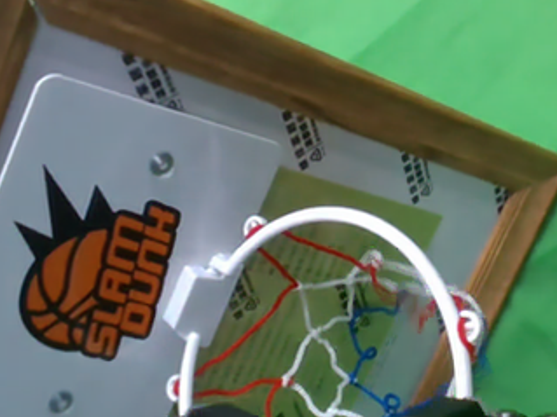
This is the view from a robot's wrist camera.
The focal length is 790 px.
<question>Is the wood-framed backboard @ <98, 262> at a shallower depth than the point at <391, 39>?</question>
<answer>yes</answer>
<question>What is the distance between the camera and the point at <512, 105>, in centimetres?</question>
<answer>approx. 49.1 cm</answer>
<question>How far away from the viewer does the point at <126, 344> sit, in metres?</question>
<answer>approx. 0.364 m</answer>
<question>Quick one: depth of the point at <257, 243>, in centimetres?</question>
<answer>approx. 35.1 cm</answer>
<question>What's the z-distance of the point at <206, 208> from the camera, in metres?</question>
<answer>approx. 0.356 m</answer>
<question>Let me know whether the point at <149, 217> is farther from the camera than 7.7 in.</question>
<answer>yes</answer>
